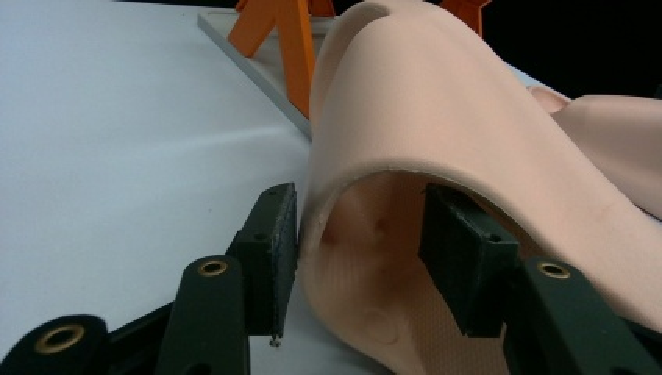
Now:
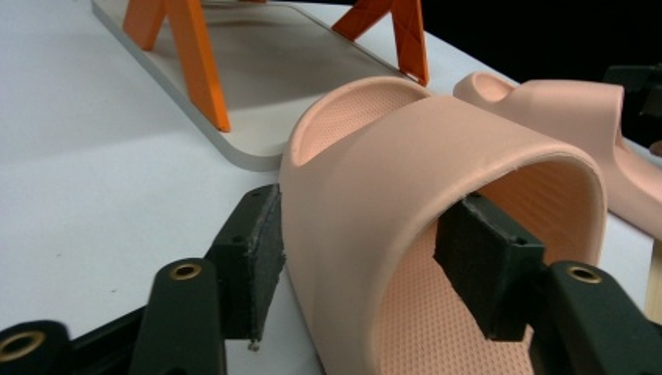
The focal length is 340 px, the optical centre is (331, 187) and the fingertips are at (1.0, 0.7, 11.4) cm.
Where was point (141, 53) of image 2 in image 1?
[243, 60]
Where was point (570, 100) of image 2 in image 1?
[626, 116]
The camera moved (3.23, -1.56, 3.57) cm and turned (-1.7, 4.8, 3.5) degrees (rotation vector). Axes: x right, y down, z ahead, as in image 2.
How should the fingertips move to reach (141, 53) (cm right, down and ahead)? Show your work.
In image 1: (243, 60)
Lens distortion: small
Without the rotation = (243, 60) rotated by (1.7, -4.8, -3.5) degrees = (202, 52)
Shift in x = 202 - 141 = 61 px
Pixels from centre = 202 - 331 = -129 px
Depth = (focal length * move right - pixels from centre * move ahead) / shift = (340 * 3.23 - (-129) * 3.57) / 61 = (1098.2 - (-460.53)) / 61 = 1558.73 / 61 = 25.6 cm
Right of the camera = (x - centre x) * depth / focal length = (141 - 331) * 25.6 / 340 = -14.3 cm
Down from the camera = (y - centre y) * depth / focal length = (53 - 187) * 25.6 / 340 = -10.1 cm
From the fingertips = (right, down, depth) - fingertips = (-14.3, -10.1, 25.6) - (1.0, 0.7, 11.4) = (-15.3, -10.8, 14.2) cm
Between the fingers? no
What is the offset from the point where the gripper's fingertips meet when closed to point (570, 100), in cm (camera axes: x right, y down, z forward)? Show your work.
In image 1: (626, 116)
Lens distortion: small
Without the rotation = (626, 116) rotated by (1.7, -4.8, -3.5) degrees = (576, 94)
Shift in x = 576 - 570 = 6 px, too small to triangulate
Depth by eye ≈ 27.9 cm
Right of the camera ≈ 19.9 cm
Down from the camera ≈ -7.2 cm
From the fingertips = (right, down, depth) - fingertips = (19.9, -7.2, 27.9) - (1.0, 0.7, 11.4) = (18.9, -7.9, 16.5) cm
Between the fingers? no
